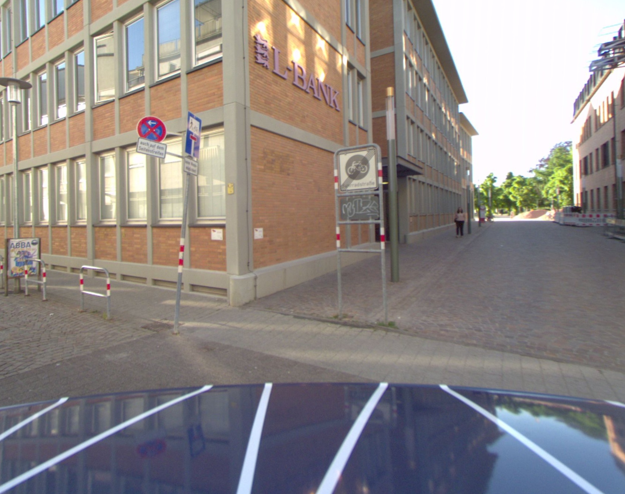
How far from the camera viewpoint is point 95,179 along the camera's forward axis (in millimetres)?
8391

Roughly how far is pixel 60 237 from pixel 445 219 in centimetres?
2586

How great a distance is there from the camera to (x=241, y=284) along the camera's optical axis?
6256 millimetres

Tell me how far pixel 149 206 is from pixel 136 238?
2.93ft

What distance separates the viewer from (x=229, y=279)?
20.6 feet

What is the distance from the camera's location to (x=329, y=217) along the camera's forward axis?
9.85 meters

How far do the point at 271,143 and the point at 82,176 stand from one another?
593cm

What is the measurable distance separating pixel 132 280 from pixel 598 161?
4323cm

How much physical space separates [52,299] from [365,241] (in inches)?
376

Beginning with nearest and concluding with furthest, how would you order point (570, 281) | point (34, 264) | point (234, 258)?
point (234, 258)
point (34, 264)
point (570, 281)

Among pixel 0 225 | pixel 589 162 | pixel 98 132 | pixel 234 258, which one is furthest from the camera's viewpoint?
pixel 589 162

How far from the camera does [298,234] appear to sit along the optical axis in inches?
328

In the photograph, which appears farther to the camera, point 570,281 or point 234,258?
point 570,281

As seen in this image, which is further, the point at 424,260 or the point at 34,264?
the point at 424,260

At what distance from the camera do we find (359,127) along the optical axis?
12.7 m

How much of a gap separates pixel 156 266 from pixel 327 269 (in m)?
4.29

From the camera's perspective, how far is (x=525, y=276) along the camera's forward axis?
9.58 meters

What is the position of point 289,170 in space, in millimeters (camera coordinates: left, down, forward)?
(589, -1783, 7842)

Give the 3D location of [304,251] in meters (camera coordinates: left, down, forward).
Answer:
(0.27, 0.08, 8.56)

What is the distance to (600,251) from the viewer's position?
1437 cm

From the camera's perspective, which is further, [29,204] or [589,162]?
[589,162]

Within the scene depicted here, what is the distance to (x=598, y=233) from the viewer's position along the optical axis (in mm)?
23724

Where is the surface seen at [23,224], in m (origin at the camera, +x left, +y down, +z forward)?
(10.35, -0.74, 10.84)
